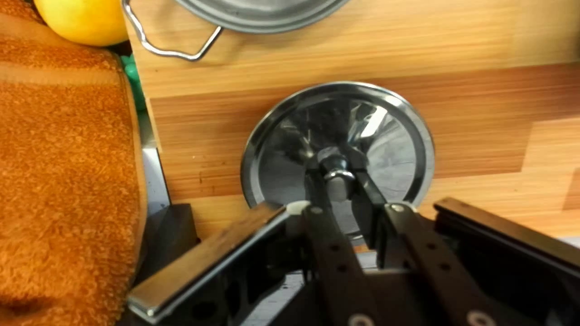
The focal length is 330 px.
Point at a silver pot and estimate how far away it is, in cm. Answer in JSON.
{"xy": [246, 16], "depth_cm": 14.9}
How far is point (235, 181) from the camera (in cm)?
19.9
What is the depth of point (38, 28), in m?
0.20
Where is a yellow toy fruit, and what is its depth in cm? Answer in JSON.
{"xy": [85, 21], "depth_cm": 19.1}
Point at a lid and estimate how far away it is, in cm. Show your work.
Location: (351, 113)
Endpoints: (246, 144), (432, 143)
Size in pixels = sqrt((432 - 246)**2 + (144 - 143)**2) = 186 px
Real size ~ 9.7 cm
Depth = focal length * real size / size in pixels = 330 * 9.7 / 186 = 17.2 cm
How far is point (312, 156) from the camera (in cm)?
17.5
